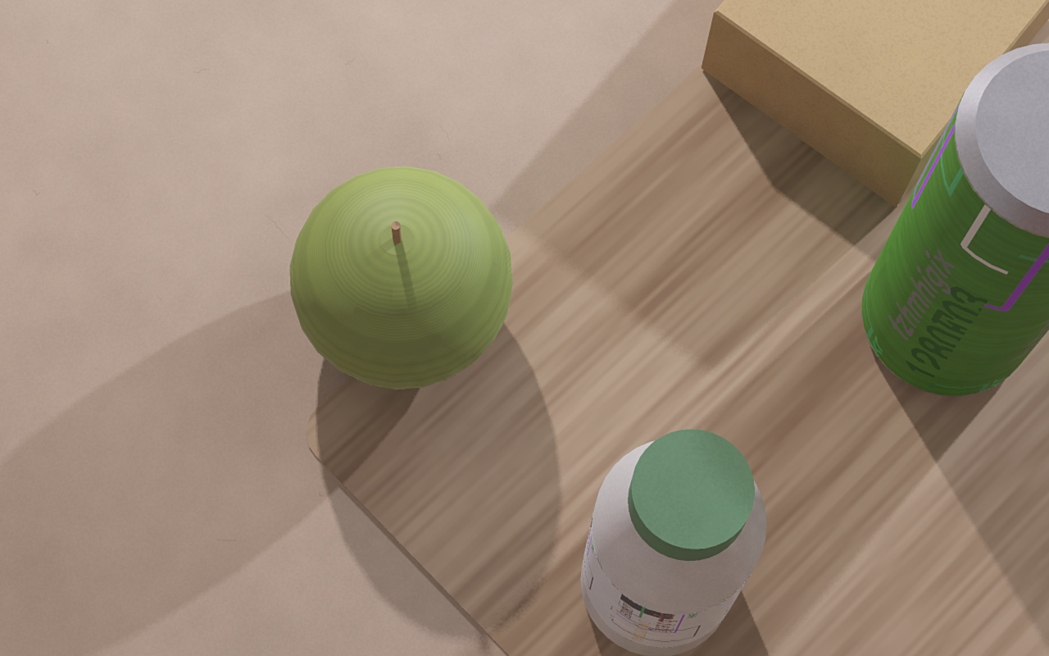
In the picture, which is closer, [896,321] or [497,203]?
[896,321]

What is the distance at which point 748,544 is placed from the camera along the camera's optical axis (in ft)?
1.601

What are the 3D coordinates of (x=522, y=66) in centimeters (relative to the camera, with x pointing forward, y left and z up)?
(62.5, 0.1, 8.5)

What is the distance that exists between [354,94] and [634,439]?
0.145 m

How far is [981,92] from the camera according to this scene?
47.5cm

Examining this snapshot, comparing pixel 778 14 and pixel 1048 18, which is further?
pixel 1048 18

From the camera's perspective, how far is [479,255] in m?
0.546

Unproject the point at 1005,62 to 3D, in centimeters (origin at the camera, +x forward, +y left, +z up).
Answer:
(47.9, -11.9, 6.6)

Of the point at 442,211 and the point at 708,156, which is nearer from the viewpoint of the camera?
the point at 442,211

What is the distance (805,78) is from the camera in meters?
0.583

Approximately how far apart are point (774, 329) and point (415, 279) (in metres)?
0.123

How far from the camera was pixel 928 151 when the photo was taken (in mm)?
579

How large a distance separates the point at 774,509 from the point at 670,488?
0.116 m

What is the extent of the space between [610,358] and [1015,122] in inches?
6.42

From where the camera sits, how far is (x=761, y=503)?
19.66 inches

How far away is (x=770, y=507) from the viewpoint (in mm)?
577

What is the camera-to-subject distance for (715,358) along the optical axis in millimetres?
592
